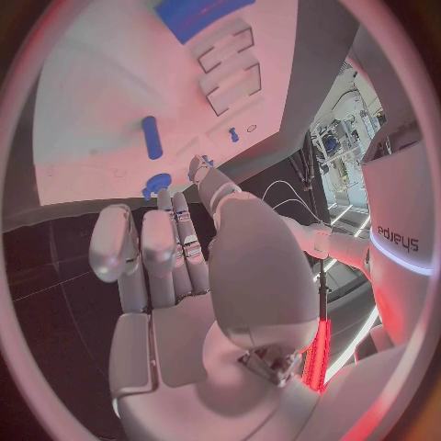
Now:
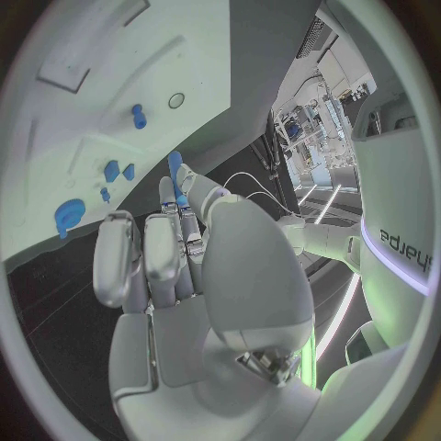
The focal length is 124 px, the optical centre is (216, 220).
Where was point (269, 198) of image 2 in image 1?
[302, 206]
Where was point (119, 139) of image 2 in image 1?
[214, 143]
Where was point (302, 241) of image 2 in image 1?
[327, 246]
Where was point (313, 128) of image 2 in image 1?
[351, 144]
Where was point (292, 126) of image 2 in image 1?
[330, 140]
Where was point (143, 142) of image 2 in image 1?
[224, 148]
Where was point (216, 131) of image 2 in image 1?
[265, 146]
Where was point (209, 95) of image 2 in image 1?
[267, 124]
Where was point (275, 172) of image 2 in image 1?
[309, 184]
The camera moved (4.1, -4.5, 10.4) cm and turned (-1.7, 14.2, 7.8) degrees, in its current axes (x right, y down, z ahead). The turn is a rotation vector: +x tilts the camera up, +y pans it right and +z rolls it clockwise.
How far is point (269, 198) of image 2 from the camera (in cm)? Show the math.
Match in image 1: (302, 206)
Lens distortion: too large to triangulate
Estimated depth ~ 64.0 cm
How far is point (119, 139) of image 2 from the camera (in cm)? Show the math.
Match in image 1: (214, 143)
Lens distortion: too large to triangulate
Estimated depth ~ 11.1 cm
